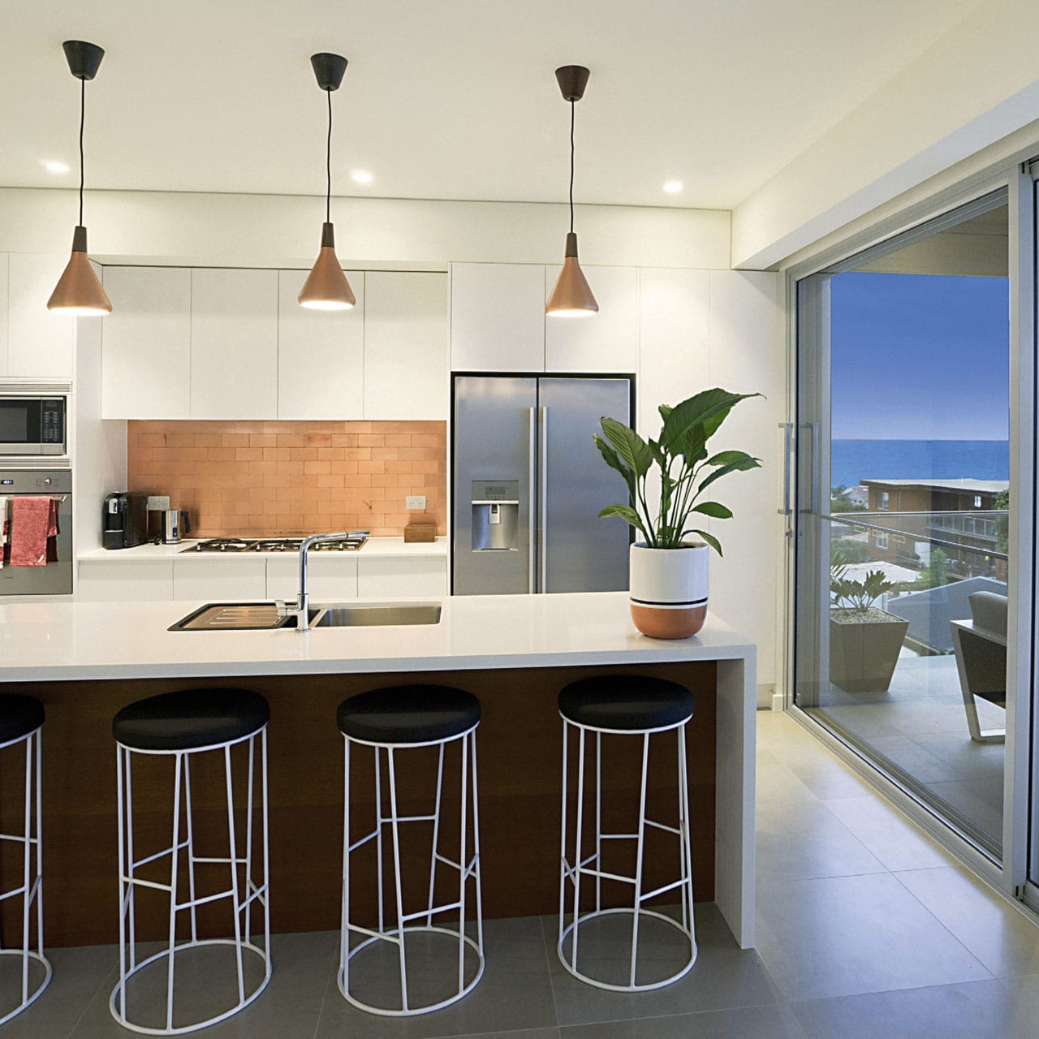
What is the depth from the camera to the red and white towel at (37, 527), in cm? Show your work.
Opposite edges: (34, 496), (34, 566)
True size across the view ≈ 33.4 cm
Apparent size = 566 - 496 = 70 px
Focal length ≈ 970 px
Depth = focal length · true size / apparent size = 970 · 33.4 / 70 = 462.8 cm
